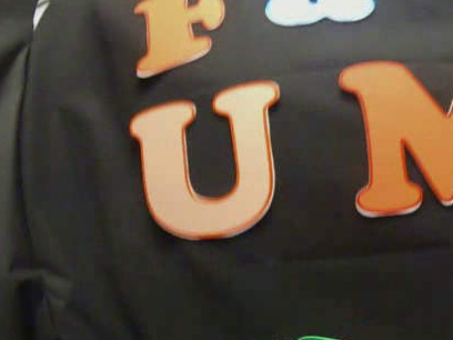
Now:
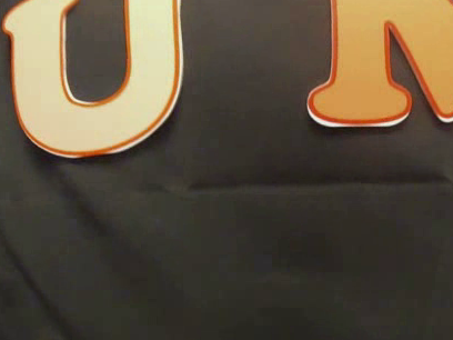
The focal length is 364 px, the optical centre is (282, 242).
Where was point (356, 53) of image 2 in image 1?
[384, 164]
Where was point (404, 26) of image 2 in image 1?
[413, 139]
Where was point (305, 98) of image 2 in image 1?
[354, 197]
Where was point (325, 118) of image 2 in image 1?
[367, 210]
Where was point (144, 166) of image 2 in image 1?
[245, 245]
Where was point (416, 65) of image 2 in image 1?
[423, 166]
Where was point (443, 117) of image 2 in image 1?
[445, 201]
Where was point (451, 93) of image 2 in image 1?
[449, 184]
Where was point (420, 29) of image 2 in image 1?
[424, 140]
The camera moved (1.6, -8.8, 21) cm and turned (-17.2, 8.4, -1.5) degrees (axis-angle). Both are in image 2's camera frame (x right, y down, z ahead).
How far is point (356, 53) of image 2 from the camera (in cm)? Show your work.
In image 1: (384, 164)
Lens distortion: too large to triangulate
Estimated depth ≈ 36.6 cm
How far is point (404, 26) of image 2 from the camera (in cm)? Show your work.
In image 1: (413, 139)
Lens distortion: too large to triangulate
Estimated depth ≈ 34.6 cm
